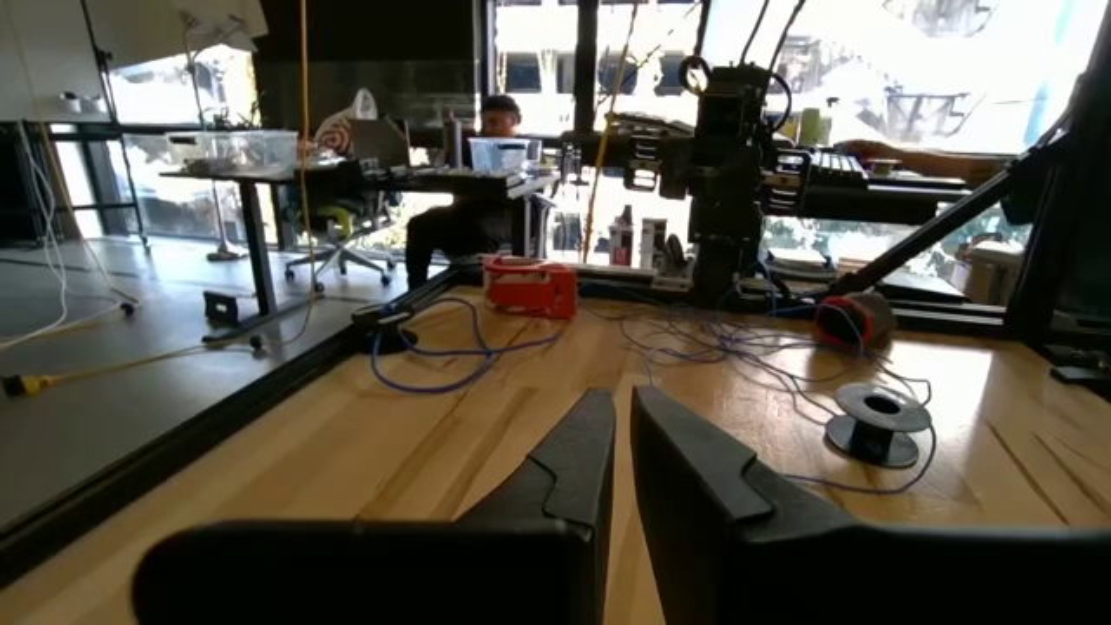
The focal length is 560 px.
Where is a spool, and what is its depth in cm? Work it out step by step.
Position in the image: (886, 415)
Endpoints: (866, 460), (889, 389)
Size in pixels = sqrt((889 - 866)**2 + (460 - 389)**2) = 75 px
Actual size ~ 6.2 cm
Depth = focal length * actual size / size in pixels = 560 * 6.2 / 75 = 46.3 cm
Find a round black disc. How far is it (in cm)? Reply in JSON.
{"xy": [896, 457], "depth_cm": 42.7}
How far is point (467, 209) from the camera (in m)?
2.61
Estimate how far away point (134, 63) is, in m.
4.35
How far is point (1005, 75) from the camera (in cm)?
272.2
